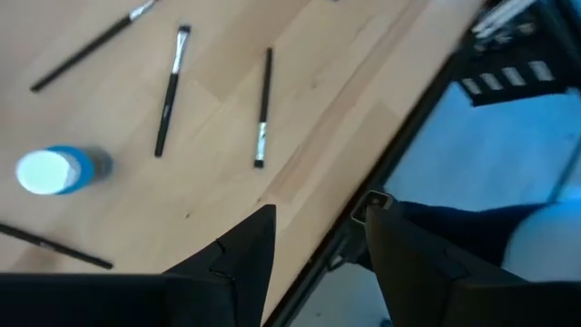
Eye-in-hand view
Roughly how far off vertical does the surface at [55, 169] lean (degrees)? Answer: 83
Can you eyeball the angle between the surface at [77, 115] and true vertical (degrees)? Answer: 90
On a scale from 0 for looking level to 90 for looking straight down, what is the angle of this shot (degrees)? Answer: 70
